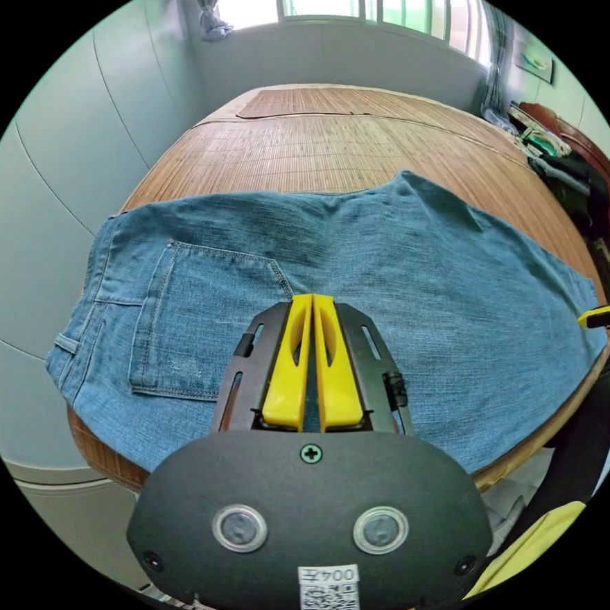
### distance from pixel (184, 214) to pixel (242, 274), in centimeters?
10.5 centimeters

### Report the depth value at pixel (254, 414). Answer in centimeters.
6.2 centimeters

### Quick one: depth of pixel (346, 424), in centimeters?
6.1 centimeters

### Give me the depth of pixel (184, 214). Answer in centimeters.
18.3 centimeters

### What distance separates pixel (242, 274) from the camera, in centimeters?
18.4 centimeters

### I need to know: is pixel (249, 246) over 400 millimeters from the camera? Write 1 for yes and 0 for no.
0

